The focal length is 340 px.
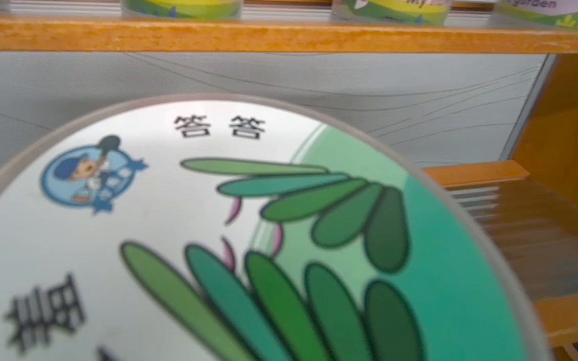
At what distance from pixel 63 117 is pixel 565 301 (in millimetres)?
456

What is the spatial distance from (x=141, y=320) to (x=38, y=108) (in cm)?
40.7

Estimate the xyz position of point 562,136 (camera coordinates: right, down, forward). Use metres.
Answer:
(0.221, -0.038, 0.339)

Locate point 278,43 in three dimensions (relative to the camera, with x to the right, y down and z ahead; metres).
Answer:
(-0.004, -0.044, 0.115)

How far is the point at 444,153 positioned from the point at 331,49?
0.589 m

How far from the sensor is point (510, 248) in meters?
0.289

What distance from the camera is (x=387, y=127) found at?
58.0 centimetres

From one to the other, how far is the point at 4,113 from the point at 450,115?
0.648 meters

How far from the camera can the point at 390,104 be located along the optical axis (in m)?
0.559

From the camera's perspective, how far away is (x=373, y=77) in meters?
0.518

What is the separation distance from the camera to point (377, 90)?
1.751ft

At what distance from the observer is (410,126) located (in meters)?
0.598

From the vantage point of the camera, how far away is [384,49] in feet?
0.442

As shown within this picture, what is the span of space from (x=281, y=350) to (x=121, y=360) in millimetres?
24

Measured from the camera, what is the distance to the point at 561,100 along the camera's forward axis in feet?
1.098

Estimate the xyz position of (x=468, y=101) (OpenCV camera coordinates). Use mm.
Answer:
(280, -124, 619)

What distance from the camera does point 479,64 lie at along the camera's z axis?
58.5 cm
